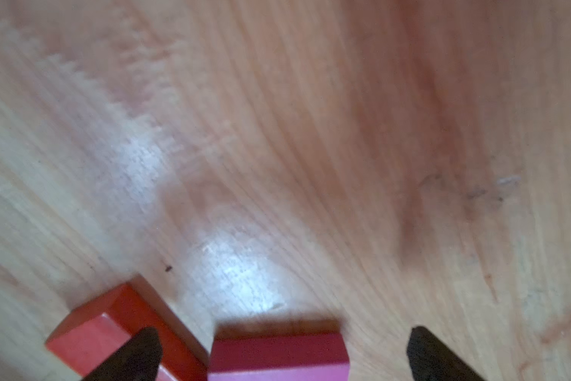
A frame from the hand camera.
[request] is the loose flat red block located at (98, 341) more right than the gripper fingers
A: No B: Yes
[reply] A: No
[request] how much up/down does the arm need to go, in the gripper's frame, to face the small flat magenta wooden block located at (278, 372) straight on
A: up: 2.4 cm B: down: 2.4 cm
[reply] B: down: 2.4 cm
